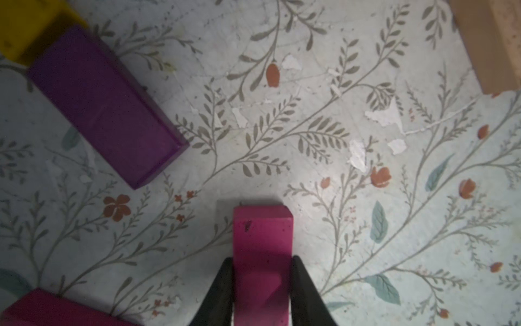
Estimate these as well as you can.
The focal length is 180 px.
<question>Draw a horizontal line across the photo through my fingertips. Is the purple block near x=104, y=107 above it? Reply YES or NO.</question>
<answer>YES.</answer>
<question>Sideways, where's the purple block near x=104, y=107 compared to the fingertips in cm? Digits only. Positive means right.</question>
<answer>-6.4</answer>
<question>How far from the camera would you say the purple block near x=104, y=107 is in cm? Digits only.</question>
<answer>7.5</answer>
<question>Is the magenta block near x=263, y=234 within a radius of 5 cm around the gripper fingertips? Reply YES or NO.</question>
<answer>YES.</answer>
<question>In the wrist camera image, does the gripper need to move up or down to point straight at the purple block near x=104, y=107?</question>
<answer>up</answer>
